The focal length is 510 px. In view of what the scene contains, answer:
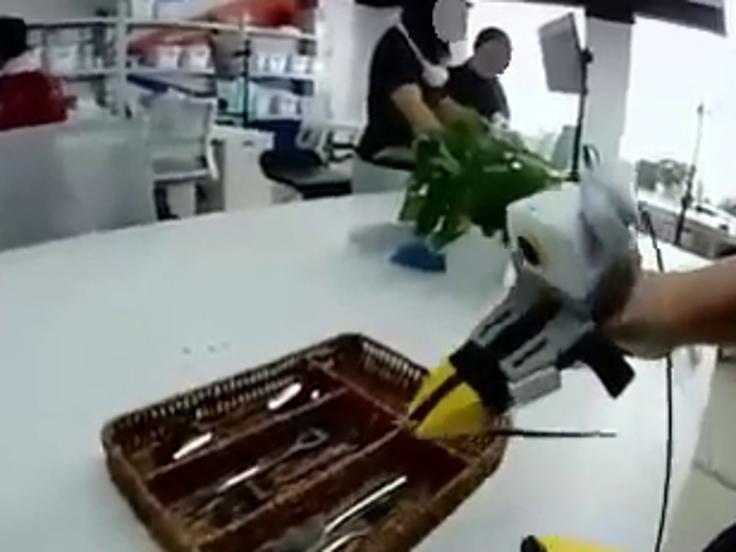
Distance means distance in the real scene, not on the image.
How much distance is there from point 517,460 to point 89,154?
117.1 centimetres

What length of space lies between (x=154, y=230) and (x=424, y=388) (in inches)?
36.24

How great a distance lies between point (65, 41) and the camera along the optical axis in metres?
3.600

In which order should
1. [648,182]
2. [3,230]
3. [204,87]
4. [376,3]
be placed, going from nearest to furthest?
[3,230], [648,182], [204,87], [376,3]

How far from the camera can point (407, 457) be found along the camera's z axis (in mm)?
482

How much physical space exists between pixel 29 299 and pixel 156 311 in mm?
224

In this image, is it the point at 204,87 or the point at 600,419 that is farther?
the point at 204,87

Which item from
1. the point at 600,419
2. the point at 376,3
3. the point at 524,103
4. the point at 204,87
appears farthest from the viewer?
the point at 376,3

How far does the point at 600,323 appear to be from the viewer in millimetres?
287

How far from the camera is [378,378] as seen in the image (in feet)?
2.041

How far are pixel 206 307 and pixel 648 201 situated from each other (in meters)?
3.286

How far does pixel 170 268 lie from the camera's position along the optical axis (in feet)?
2.876

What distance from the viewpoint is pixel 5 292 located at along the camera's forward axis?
68.7cm

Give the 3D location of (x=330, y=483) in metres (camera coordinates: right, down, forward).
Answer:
(-0.026, 0.182, 0.417)

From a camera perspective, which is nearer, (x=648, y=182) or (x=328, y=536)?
(x=328, y=536)

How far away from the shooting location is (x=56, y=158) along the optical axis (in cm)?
105.0

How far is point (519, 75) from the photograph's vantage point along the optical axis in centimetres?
506.9

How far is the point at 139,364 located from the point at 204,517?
0.272 meters

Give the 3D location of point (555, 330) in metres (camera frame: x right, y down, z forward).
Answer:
(0.118, 0.032, 0.297)

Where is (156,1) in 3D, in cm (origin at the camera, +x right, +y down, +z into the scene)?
(-191.1, -274.8, 408.3)

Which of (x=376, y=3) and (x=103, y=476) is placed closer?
(x=103, y=476)

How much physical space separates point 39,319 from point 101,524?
0.422 metres

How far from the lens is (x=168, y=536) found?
324 millimetres
